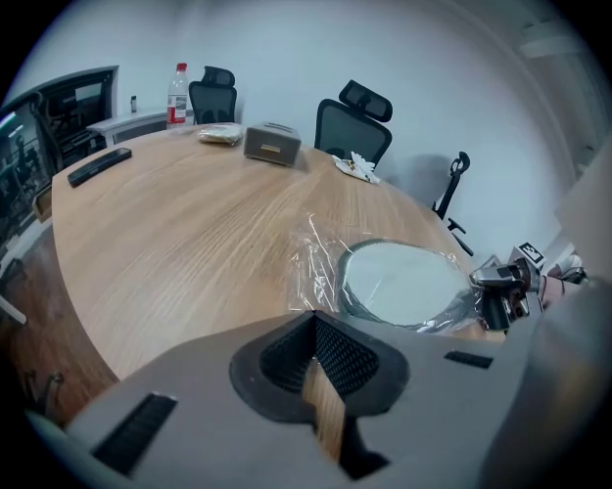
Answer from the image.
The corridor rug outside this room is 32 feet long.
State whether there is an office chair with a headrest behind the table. Yes, there is an office chair with a headrest behind the table.
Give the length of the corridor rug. 32 feet
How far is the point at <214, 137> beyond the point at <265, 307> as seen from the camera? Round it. 7 in
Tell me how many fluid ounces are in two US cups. There are 16 US fluid ounces in two US cups.
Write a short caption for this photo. Gripper over a wooden office table
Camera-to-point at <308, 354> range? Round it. 4 in
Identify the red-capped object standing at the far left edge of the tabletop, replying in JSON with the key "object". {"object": "plastic bottle"}
